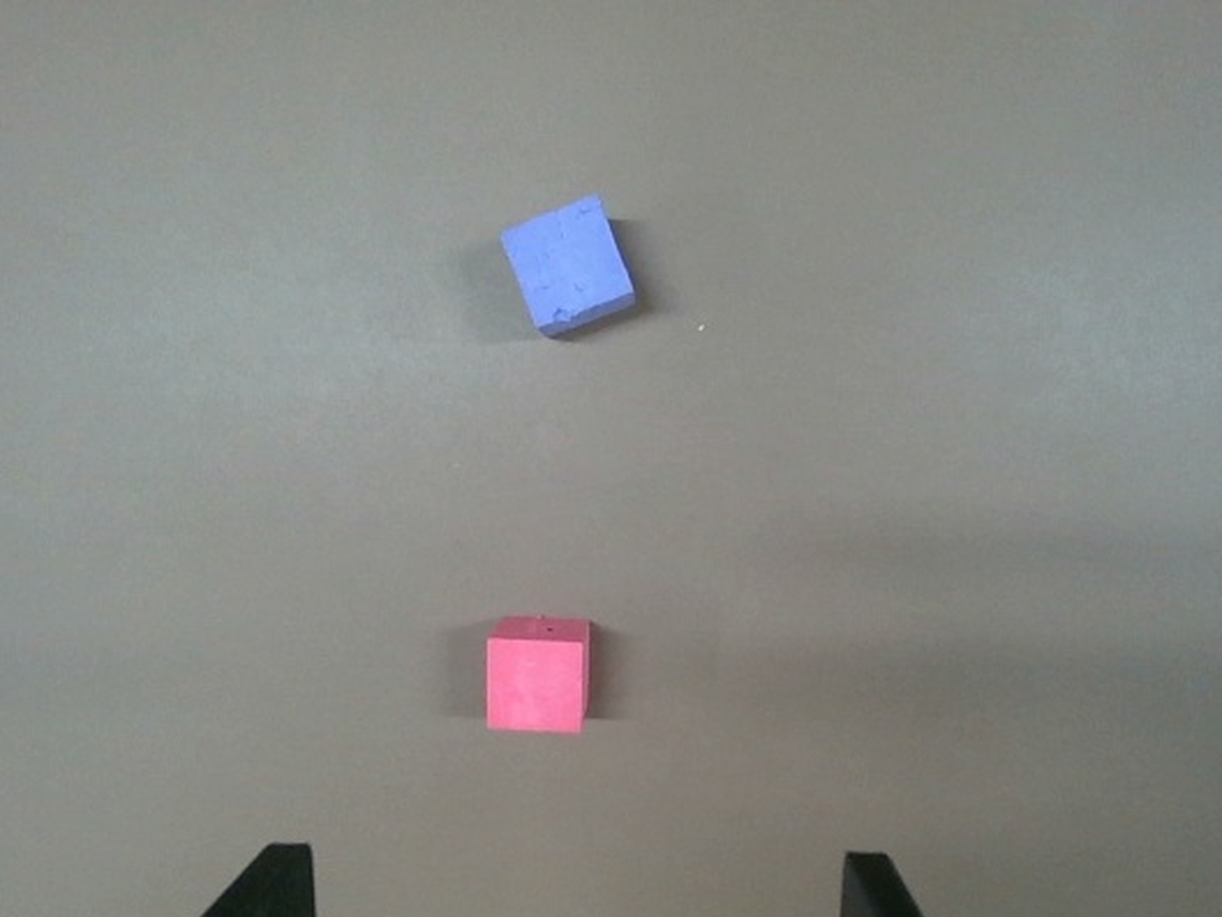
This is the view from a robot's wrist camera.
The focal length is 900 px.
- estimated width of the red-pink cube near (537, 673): 2.5 inches.
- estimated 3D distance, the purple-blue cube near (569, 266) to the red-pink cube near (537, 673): 9.6 inches.
